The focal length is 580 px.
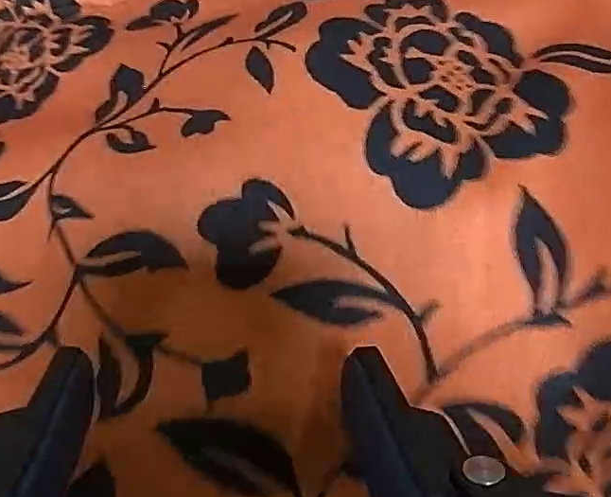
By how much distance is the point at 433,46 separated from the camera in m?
0.168

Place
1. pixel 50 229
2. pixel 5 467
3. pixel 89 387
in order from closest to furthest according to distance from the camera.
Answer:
pixel 5 467 → pixel 89 387 → pixel 50 229

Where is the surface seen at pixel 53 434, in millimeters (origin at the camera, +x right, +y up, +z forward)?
(-40, -32, 86)

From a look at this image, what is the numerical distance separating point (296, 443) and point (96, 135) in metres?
0.111

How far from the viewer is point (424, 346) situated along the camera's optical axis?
0.457 ft

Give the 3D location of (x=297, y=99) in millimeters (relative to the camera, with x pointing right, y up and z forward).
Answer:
(-2, 41, 157)

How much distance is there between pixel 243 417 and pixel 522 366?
0.068 m

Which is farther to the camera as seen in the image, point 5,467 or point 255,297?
point 255,297

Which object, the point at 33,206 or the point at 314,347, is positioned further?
the point at 33,206

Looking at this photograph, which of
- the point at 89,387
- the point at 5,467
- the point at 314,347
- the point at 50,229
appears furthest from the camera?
the point at 50,229

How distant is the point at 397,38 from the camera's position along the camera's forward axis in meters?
0.167

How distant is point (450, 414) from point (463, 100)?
3.37 inches

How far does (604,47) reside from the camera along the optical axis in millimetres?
163

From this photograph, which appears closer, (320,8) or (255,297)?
(255,297)

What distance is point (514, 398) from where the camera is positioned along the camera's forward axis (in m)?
0.132

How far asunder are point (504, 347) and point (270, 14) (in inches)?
4.96

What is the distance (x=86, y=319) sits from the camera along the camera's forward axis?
14.6cm

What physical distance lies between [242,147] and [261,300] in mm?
42

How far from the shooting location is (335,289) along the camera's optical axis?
0.466 ft

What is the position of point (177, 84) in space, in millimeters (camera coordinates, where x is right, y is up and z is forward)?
(-39, 51, 174)

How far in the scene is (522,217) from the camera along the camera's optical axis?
0.477 feet

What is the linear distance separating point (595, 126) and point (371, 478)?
0.114 meters

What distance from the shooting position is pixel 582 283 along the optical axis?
0.136m
